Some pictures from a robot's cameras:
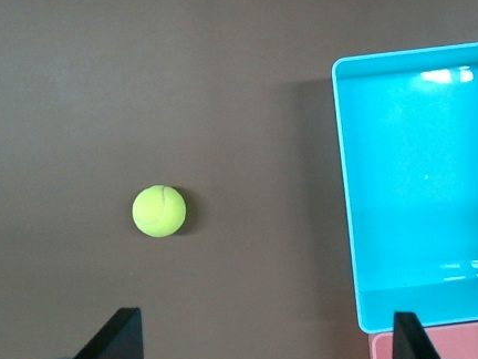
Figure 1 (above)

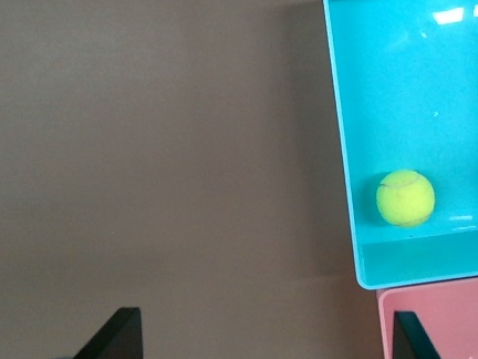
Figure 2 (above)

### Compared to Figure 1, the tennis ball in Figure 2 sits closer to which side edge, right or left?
Right.

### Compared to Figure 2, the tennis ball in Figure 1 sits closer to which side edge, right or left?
Left.

